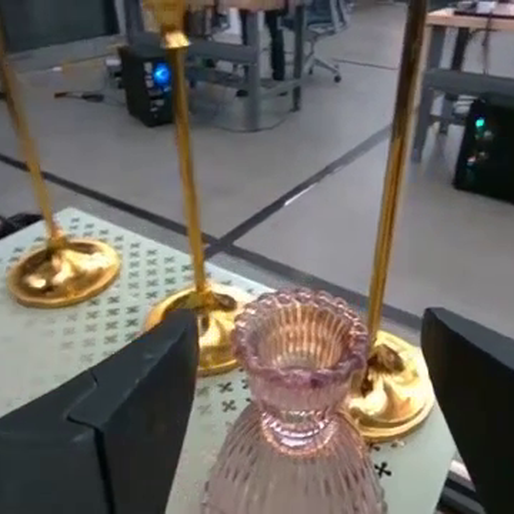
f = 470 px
<question>Compared with the jaws, is the gold candle stick holder near 66,271 on the left or the right?</question>
<answer>Left.</answer>
<question>Suppose you drive the end effector forward by 300 mm. Would you still come up short of the gold candle stick holder near 66,271?</question>
<answer>No.</answer>
